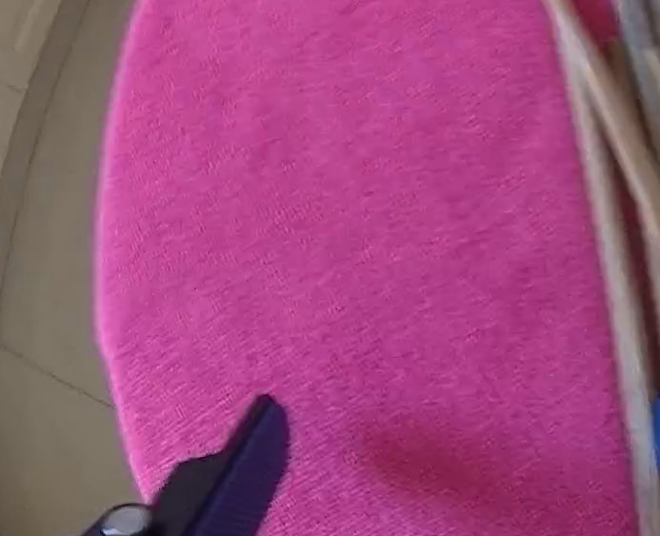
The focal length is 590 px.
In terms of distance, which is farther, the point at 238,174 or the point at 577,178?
the point at 238,174

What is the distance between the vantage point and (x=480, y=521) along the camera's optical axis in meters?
0.11

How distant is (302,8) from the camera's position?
0.444 ft

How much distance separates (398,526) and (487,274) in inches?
2.27

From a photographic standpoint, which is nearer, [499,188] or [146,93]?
[499,188]

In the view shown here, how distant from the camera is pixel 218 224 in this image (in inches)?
5.39

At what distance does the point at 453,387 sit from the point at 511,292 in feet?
0.07

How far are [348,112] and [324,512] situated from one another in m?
0.09

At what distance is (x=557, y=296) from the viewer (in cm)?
11.1

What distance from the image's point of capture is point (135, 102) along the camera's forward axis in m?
0.15

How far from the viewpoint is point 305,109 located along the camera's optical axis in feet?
0.43

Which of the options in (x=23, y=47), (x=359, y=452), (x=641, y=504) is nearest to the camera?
(x=641, y=504)

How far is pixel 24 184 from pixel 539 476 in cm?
118.7

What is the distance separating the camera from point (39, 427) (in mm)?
1016

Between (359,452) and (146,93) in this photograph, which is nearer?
(359,452)

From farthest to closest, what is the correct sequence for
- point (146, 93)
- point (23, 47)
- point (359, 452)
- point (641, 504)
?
point (23, 47)
point (146, 93)
point (359, 452)
point (641, 504)

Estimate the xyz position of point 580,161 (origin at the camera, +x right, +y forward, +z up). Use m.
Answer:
(0.051, 0.111, 0.022)

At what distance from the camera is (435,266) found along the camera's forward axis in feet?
0.39

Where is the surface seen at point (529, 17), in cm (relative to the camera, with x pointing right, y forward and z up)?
(4.2, 11.7, 5.6)

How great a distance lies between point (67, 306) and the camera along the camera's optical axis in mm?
1011

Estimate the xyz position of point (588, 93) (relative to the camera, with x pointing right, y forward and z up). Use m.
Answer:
(0.051, 0.106, 0.036)

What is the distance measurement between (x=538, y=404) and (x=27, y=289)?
113.5 cm

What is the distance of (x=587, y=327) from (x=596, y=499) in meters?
0.04
